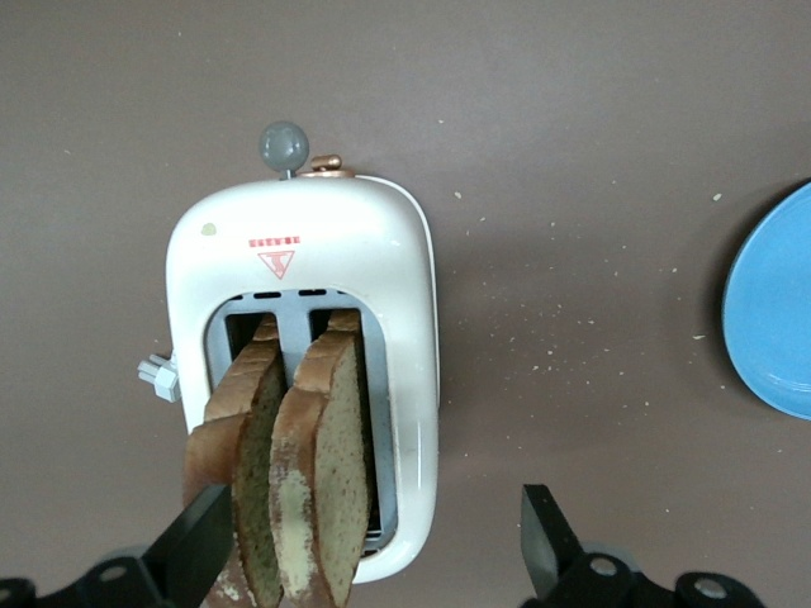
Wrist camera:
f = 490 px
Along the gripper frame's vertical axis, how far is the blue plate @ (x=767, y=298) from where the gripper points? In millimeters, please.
Move the gripper 52 millimeters up.
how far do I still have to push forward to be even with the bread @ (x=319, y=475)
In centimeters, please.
Around 2 centimeters to go.
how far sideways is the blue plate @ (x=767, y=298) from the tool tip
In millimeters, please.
Probably 286 millimeters to the right.
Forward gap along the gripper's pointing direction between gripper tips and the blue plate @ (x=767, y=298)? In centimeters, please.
Roughly 22 centimeters.
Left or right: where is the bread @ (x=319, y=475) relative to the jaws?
It's left for the bread @ (x=319, y=475).
